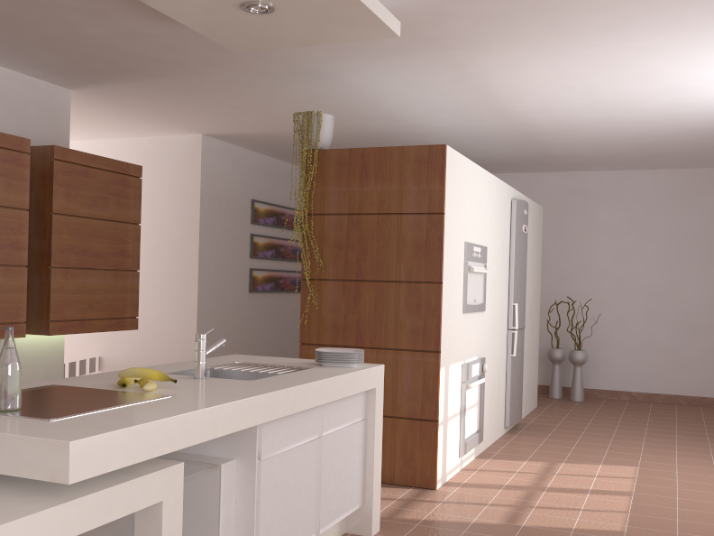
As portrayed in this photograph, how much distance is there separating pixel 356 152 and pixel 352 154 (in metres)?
0.03

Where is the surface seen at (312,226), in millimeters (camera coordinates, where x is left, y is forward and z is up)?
(276, 4935, 252)

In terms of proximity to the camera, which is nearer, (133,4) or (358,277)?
(133,4)

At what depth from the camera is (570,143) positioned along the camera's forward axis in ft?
23.9

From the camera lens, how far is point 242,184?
26.1 feet

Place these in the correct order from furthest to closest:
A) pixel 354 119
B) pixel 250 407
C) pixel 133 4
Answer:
pixel 354 119 > pixel 133 4 > pixel 250 407

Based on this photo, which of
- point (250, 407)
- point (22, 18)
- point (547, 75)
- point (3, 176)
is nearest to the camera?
point (250, 407)

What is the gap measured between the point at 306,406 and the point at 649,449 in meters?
3.91

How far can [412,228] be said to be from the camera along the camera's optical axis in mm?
4698

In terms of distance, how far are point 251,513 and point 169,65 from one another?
3.15 metres

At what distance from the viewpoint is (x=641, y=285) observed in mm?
8675

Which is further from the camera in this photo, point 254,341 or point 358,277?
point 254,341

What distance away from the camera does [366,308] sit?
479 cm

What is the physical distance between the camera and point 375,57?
4682 millimetres

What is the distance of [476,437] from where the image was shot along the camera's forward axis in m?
5.43

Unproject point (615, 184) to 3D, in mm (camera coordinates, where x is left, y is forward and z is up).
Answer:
(-2819, 8804, 909)

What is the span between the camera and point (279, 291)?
8.71 meters

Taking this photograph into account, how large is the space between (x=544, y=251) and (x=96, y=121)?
5.00 meters

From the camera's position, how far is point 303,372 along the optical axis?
3386 mm

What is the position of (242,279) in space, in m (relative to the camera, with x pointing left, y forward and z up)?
(1.14, 8.00, -0.11)

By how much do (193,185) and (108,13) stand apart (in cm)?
331

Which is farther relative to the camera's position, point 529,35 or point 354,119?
point 354,119

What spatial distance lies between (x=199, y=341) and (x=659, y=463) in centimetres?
381
